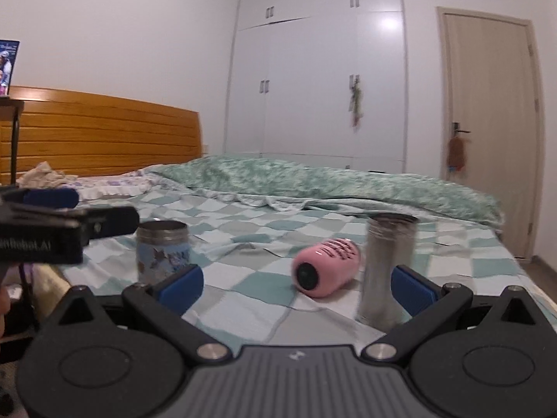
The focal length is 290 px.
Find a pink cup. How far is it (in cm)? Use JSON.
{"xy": [326, 266], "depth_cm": 41.0}
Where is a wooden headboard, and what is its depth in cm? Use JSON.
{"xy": [85, 135], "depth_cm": 133.4}
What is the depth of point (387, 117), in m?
2.139
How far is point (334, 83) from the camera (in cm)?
228.2
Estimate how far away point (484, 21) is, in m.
1.690
